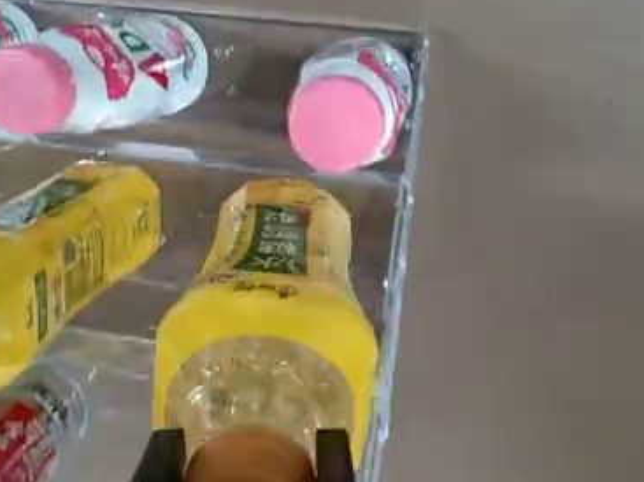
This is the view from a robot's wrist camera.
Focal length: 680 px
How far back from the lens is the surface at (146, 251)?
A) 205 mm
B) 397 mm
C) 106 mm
B)
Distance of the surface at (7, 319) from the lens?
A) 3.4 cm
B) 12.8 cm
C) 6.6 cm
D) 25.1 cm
D)
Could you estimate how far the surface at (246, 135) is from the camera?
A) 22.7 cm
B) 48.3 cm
B)
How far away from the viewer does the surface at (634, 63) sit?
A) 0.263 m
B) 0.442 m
B)
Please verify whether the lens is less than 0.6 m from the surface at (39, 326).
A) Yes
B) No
A)
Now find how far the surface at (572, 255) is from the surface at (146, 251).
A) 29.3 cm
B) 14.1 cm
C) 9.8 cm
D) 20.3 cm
A)
